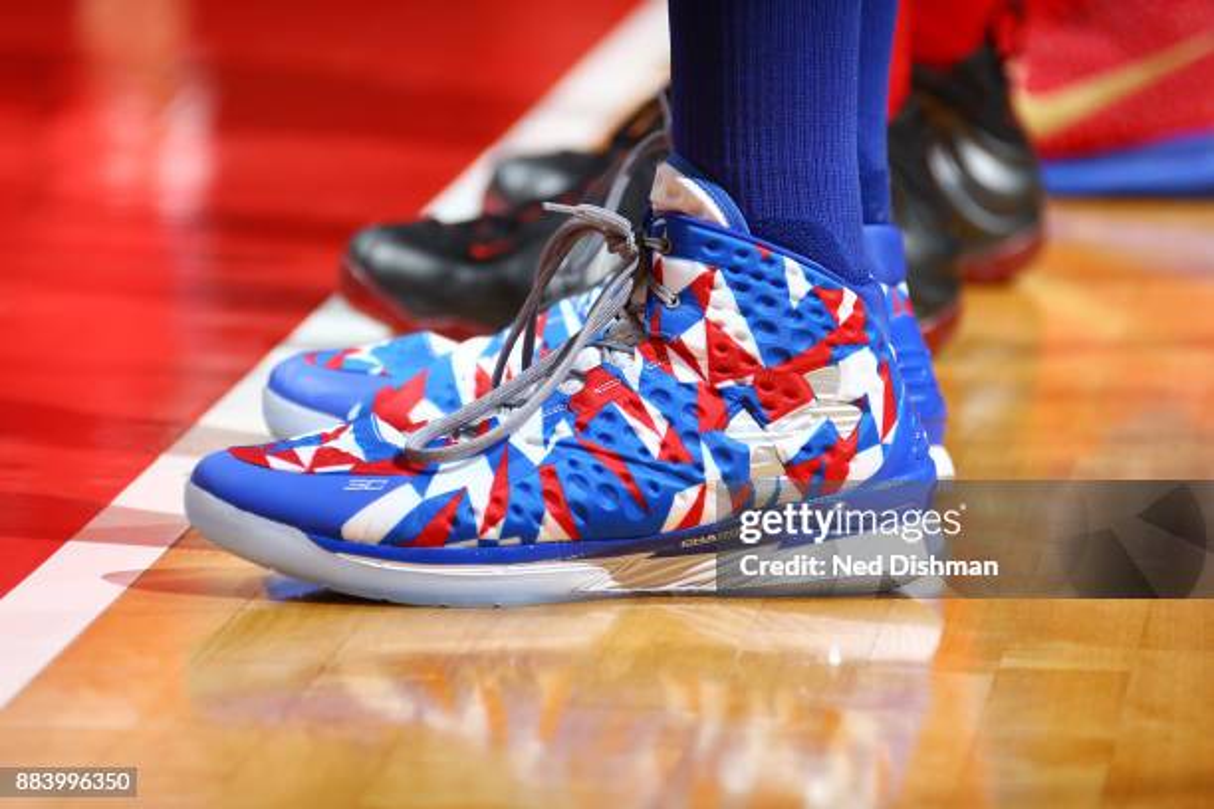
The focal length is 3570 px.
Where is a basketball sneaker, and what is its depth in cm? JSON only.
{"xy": [604, 431], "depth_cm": 150.3}
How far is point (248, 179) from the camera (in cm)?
233.1
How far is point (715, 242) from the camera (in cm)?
149.3
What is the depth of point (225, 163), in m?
2.366
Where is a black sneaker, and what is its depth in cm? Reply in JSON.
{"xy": [481, 256], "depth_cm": 191.1}
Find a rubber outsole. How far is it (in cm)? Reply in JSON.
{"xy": [524, 577], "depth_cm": 150.5}
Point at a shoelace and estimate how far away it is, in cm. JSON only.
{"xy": [568, 355], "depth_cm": 151.6}
